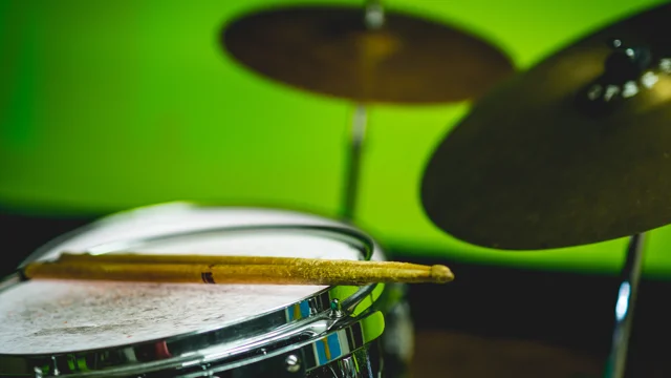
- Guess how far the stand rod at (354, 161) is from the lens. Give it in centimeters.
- 115.9 centimeters
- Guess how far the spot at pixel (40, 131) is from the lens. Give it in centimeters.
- 151.0 centimeters
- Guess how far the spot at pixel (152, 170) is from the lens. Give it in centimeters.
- 148.4 centimeters
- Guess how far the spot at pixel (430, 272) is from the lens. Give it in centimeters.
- 57.8 centimeters
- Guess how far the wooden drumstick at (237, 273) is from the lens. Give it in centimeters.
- 63.0 centimeters
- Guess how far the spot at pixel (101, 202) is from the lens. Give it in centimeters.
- 150.8 centimeters
